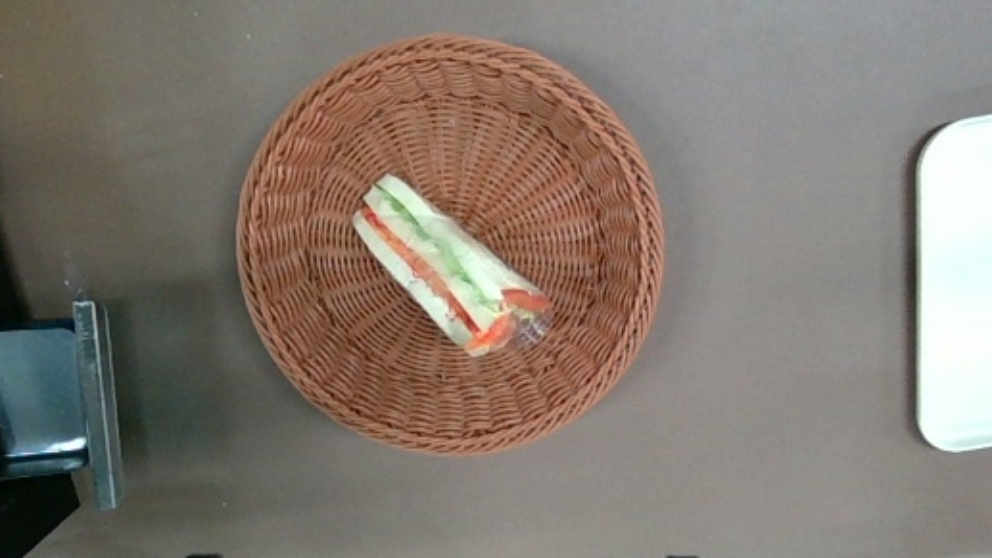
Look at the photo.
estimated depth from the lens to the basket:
54.5 cm
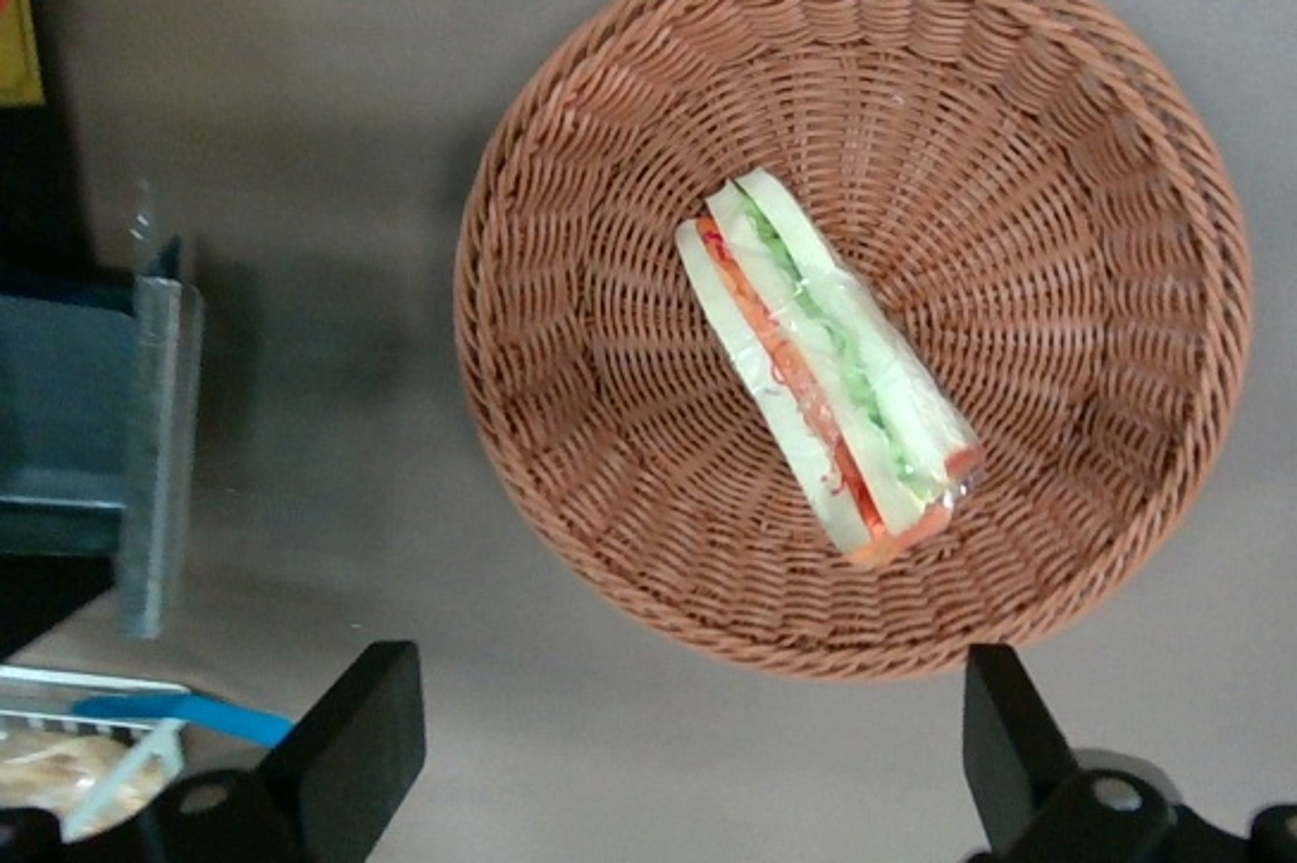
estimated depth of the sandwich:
30.8 cm
